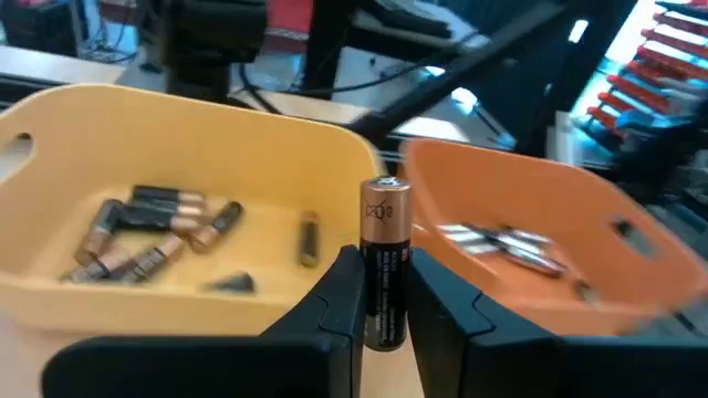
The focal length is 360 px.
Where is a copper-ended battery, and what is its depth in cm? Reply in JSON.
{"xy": [387, 217], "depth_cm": 9.3}
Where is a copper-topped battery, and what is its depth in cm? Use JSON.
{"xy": [205, 237], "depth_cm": 24.8}
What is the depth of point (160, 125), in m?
0.247
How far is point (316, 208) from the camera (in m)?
0.292
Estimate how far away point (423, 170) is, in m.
0.305
